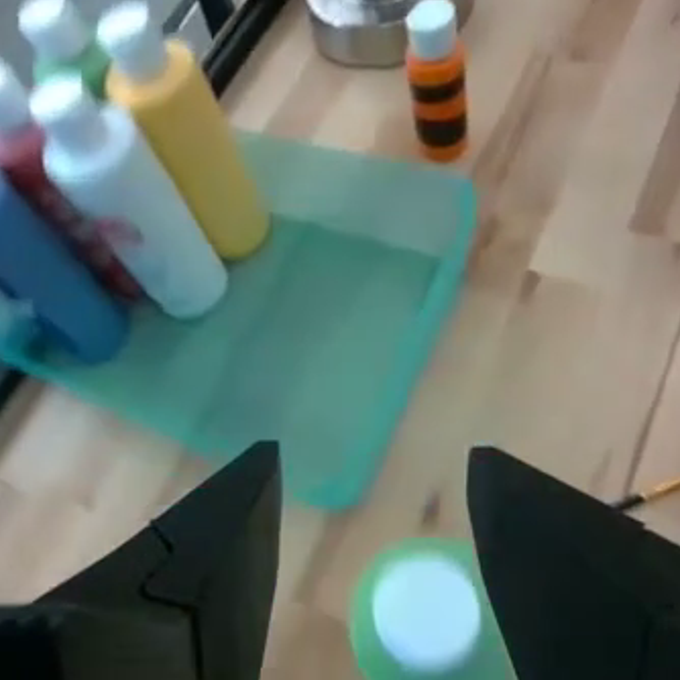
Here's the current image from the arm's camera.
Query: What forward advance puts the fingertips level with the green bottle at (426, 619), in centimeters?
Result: roughly 3.3 centimeters
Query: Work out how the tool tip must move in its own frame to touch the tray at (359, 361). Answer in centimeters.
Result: 1.4 centimeters right, then 7.7 centimeters down, then 26.2 centimeters forward
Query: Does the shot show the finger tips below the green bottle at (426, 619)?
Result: no
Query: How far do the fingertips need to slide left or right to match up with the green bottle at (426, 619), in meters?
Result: 0.017 meters right
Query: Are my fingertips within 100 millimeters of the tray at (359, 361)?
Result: no
